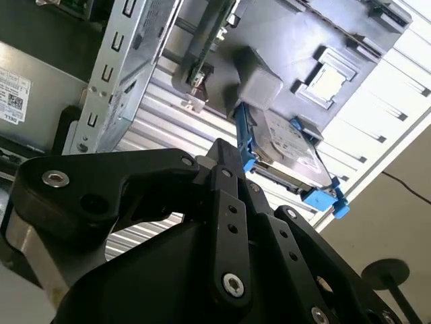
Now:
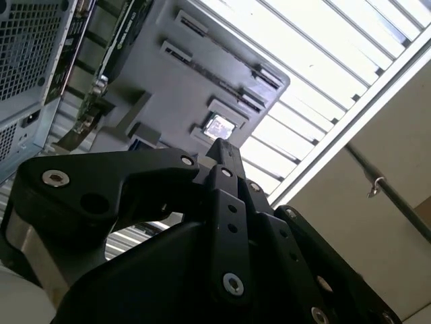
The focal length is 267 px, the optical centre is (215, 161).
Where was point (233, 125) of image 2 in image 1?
[343, 78]
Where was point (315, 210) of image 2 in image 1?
hidden
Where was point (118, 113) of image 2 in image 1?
[220, 77]
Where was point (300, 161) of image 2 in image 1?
[405, 117]
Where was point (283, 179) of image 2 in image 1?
[384, 139]
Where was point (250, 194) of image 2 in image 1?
on the gripper
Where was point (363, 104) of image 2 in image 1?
out of view
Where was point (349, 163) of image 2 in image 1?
hidden
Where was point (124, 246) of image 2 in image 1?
hidden
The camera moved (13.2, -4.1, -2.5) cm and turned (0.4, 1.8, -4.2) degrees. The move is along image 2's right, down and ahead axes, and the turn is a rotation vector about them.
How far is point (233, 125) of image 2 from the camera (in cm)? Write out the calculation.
Match in image 1: (343, 78)
Lens distortion: small
Without the rotation = (343, 78) rotated by (-0.4, -1.8, 4.2) degrees = (338, 90)
Parallax in x = 338 - 233 = 105 px
Pixels from centre = 338 - 215 = 123 px
Depth = (focal length * move right - pixels from centre * move ahead) / parallax = (267 * 13.2 - 123 * (-2.5)) / 105 = (3524.4 - (-307.5)) / 105 = 3831.9 / 105 = 36.5 cm
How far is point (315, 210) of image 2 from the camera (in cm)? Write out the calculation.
Match in image 1: hidden, so can't triangulate
Estimated depth: about 149.9 cm
